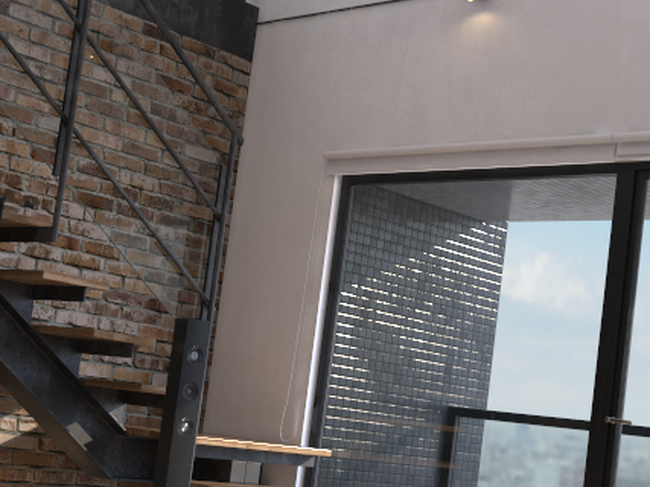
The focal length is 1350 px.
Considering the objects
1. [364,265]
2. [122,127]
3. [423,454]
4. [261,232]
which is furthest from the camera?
[261,232]

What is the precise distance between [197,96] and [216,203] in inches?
52.7

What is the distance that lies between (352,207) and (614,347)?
5.40ft

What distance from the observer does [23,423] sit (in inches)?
238

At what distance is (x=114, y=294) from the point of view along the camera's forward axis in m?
6.42

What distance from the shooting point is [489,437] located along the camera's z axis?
5657mm

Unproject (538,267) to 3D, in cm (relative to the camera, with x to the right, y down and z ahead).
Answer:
(90, 10, 565)

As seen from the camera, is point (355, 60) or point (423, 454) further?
point (355, 60)

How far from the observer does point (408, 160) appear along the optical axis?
20.2 ft

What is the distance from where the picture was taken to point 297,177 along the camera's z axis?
21.8 ft

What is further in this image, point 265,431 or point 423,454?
point 265,431

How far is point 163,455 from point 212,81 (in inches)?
89.8

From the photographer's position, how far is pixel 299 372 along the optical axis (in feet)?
21.0

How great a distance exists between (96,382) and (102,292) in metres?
0.85

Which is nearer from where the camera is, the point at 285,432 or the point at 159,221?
the point at 159,221

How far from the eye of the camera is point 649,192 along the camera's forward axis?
5.36 meters

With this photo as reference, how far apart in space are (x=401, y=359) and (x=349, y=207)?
0.83 m

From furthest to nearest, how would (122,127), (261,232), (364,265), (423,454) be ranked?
(261,232)
(364,265)
(423,454)
(122,127)

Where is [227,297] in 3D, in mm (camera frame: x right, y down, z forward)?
(-492, 275, 6852)

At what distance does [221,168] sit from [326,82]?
121 cm

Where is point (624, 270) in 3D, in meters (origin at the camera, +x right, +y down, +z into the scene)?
(1.20, 0.11, 5.34)

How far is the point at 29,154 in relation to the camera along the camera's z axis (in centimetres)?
609

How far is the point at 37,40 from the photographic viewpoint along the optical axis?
498 centimetres
